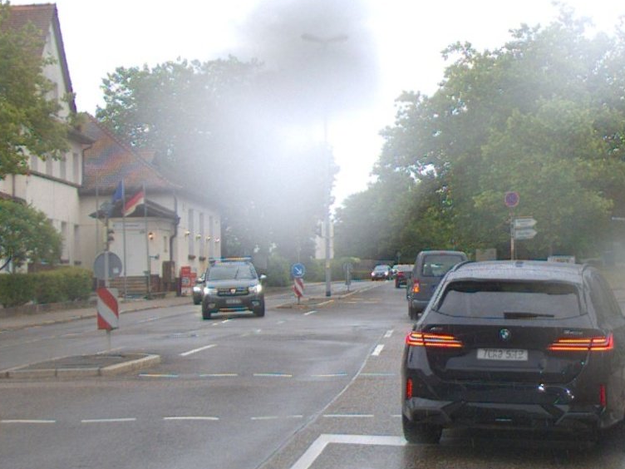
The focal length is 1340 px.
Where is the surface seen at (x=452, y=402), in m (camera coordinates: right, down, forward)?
(1.04, 1.20, 10.02)

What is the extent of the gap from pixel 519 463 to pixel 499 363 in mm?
731

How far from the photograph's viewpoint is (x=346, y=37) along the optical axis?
185 feet

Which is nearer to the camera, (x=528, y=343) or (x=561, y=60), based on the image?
(x=528, y=343)

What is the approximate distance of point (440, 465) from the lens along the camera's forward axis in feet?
32.8

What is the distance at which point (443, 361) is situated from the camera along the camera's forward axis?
1012cm

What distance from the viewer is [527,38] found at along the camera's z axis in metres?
76.2

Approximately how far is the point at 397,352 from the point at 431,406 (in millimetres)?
478

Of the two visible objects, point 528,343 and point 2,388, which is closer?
point 528,343

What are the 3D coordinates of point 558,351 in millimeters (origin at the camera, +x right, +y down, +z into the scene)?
(1824, 828, 9835)

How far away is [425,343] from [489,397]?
627mm

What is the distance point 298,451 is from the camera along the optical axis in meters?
10.5

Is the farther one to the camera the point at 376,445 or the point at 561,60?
the point at 561,60

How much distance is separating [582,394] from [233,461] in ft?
8.76

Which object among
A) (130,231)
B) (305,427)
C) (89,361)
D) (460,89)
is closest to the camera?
(305,427)

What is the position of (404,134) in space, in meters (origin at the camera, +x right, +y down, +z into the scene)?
(5.21, -5.44, 76.31)

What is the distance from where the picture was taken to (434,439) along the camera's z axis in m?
10.1

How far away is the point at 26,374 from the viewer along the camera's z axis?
17983 millimetres

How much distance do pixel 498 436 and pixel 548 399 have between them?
18.2 inches

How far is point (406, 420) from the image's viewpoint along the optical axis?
32.9ft

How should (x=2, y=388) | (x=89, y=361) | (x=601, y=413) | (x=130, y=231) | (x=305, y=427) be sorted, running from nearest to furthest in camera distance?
1. (x=601, y=413)
2. (x=305, y=427)
3. (x=2, y=388)
4. (x=89, y=361)
5. (x=130, y=231)

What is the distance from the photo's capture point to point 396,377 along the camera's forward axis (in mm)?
10136

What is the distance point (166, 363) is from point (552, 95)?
55870mm
